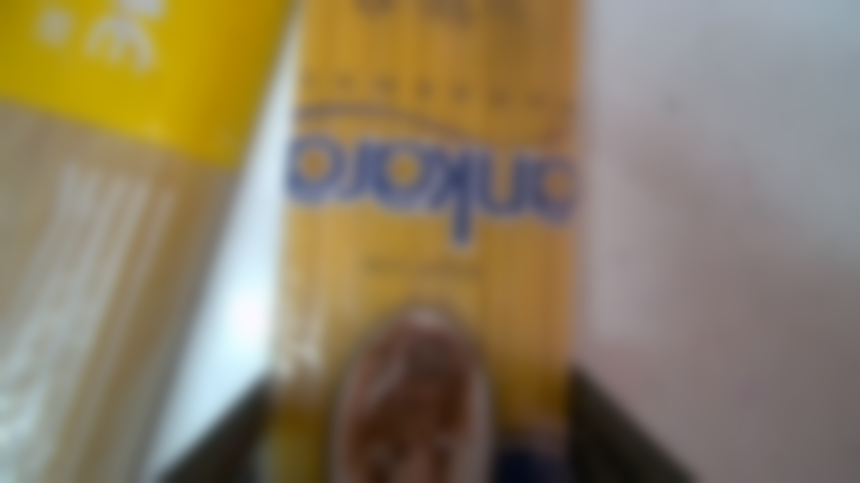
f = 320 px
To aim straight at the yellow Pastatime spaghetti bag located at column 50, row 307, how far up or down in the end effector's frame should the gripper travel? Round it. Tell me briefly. About 3 cm up.
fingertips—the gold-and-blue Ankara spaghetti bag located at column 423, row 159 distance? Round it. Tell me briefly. 6 cm away.
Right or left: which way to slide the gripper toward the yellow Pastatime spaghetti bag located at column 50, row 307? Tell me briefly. I'm going with left.
